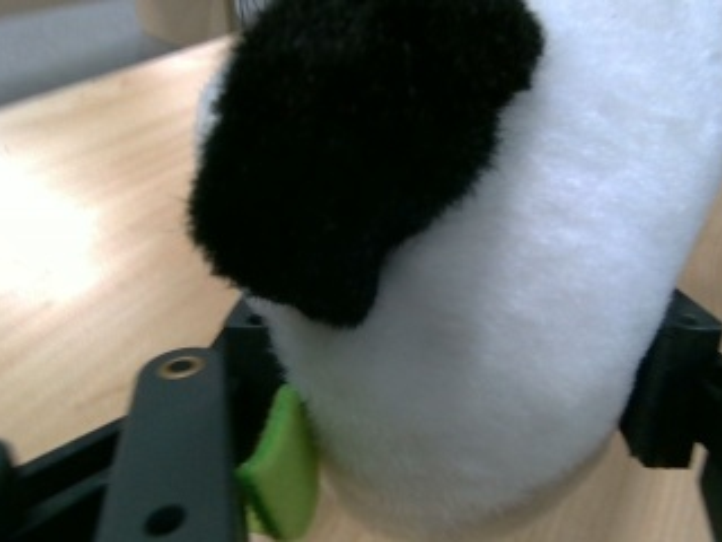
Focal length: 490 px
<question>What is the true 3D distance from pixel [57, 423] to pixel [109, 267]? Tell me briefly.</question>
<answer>Roughly 8.5 centimetres in a straight line.</answer>
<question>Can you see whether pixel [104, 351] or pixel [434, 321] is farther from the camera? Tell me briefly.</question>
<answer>My answer is pixel [104, 351].</answer>
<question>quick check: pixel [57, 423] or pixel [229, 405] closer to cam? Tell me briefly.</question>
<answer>Pixel [229, 405], by the look of it.</answer>
